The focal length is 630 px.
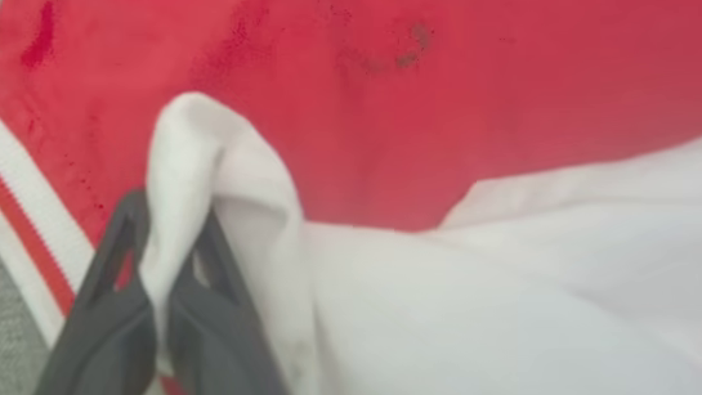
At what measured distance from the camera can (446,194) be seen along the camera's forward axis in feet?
0.458

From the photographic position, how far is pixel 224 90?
0.135 meters

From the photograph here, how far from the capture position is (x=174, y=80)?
132mm

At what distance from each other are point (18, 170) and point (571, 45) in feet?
0.440

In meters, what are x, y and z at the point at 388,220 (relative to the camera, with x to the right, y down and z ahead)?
(0.007, 0.004, 0.133)

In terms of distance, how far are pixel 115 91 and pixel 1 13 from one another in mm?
40

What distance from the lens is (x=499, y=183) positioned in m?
0.143

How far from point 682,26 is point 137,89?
0.136 m

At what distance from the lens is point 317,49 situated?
14.8 centimetres

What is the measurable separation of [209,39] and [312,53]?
0.079 ft

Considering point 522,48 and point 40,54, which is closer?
point 40,54

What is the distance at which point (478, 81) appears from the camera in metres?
0.158

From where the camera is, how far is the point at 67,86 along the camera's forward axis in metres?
0.128

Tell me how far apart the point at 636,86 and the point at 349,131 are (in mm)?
71

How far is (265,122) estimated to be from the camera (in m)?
0.135

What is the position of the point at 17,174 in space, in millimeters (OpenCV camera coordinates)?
(-67, -4, 117)

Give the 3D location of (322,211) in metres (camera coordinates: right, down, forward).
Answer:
(-0.006, 0.003, 0.129)

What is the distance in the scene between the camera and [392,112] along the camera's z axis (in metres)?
0.148
